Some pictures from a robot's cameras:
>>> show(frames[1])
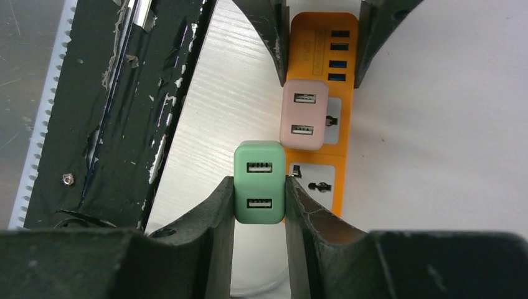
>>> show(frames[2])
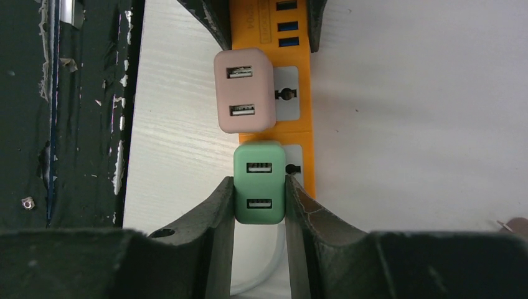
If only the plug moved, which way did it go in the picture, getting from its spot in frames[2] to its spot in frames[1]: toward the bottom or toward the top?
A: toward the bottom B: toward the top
A

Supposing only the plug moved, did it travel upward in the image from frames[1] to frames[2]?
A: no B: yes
B

